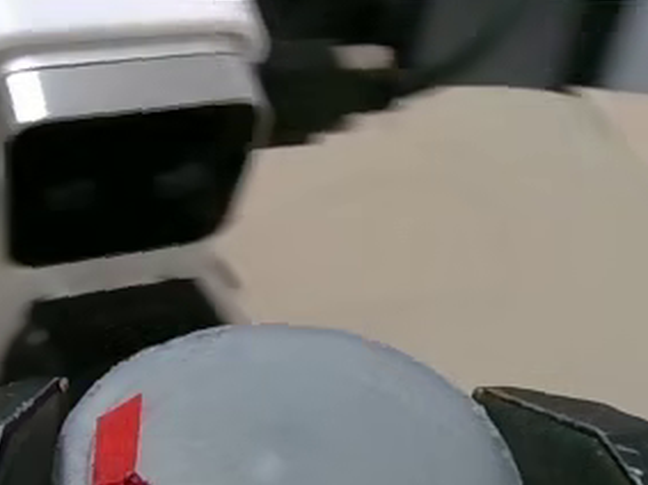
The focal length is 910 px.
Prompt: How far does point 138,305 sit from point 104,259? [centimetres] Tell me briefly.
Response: The direct distance between point 104,259 and point 138,305 works out to 1.3 cm.

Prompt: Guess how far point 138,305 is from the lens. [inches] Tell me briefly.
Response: The distance from the camera to point 138,305 is 6.7 in.

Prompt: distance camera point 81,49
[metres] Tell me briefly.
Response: The estimated depth of point 81,49 from the camera is 0.132 m.

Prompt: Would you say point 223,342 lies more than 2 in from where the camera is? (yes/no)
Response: Yes.

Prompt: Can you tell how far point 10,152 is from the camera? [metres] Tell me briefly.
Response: The estimated depth of point 10,152 from the camera is 0.127 m.

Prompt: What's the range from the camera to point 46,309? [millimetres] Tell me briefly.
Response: In this image, the depth of point 46,309 is roughly 163 mm.

